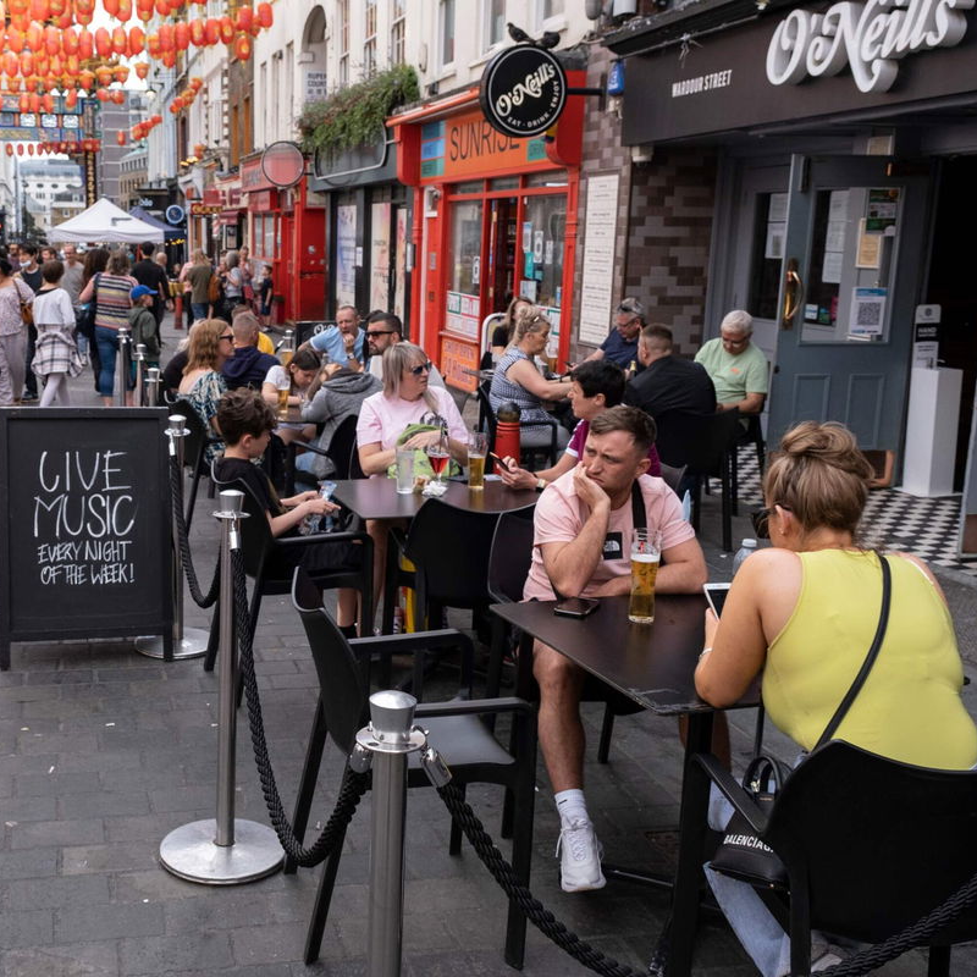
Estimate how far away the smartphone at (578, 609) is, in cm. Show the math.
Opposite edges: (554, 605), (595, 610)
Physical size across the line of sight ~ 13.0 cm
Size in the image = sqrt((595 - 554)**2 + (610 - 605)**2) = 41 px
Focal length ~ 1200 px
Distance = focal length * physical size / size in the image = 1200 * 13.0 / 41 = 380.5 cm
